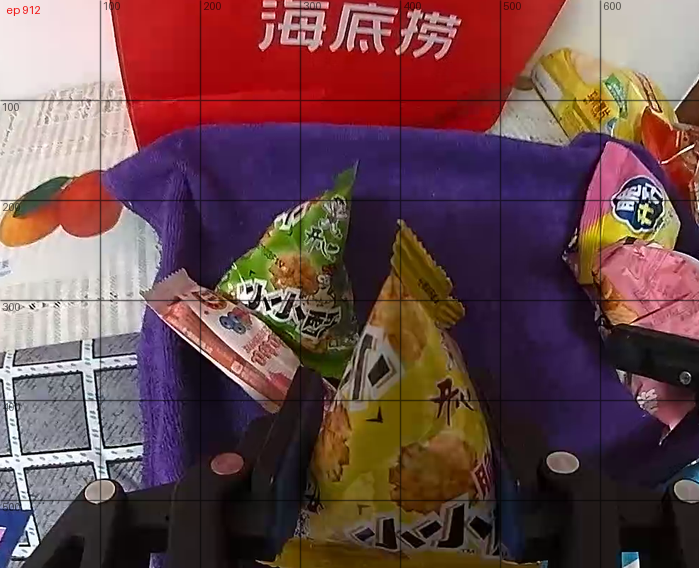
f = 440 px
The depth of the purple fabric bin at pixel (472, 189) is 24.5cm.
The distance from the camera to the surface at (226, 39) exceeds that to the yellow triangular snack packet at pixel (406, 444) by 8.9cm.
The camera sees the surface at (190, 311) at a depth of 14.2cm.
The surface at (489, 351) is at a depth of 20.4cm.
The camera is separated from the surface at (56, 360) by 16.2cm.
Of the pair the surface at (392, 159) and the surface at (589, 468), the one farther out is the surface at (392, 159).
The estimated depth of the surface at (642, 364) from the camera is 13.4cm.
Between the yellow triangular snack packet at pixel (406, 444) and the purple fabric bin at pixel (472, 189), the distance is 19.7cm.
